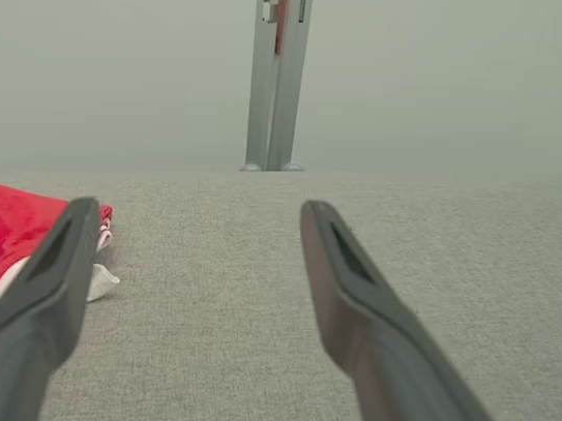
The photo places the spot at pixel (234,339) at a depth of 294 millimetres.
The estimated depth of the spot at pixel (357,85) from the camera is 824 millimetres.
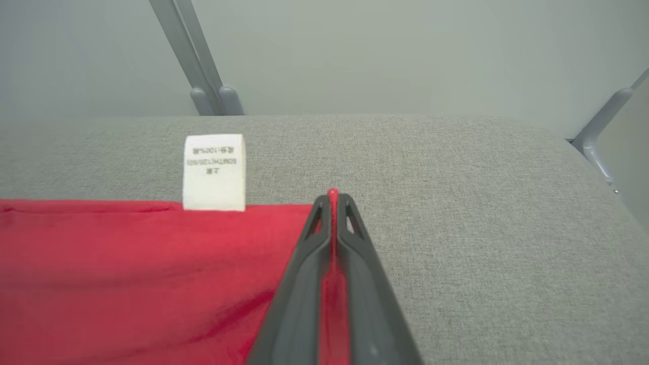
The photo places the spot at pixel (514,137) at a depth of 282 millimetres.
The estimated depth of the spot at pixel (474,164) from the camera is 246 millimetres.
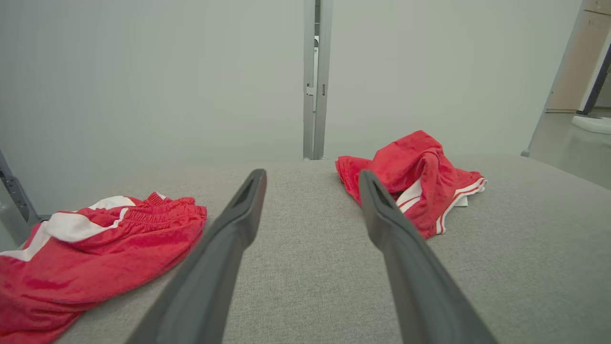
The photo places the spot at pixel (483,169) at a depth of 506 millimetres.
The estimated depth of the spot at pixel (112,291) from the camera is 211 millimetres.
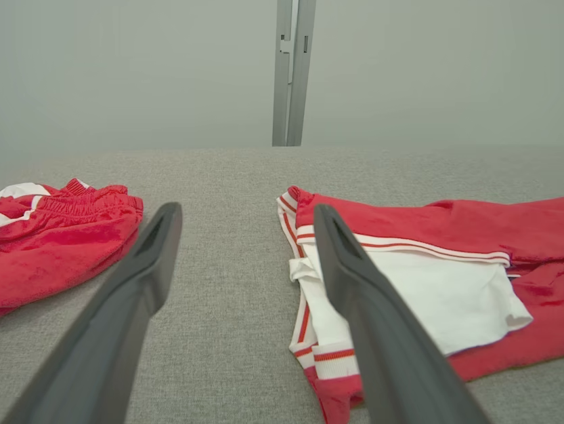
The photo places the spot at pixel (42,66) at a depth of 657 millimetres.
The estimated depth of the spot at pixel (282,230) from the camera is 331 millimetres.
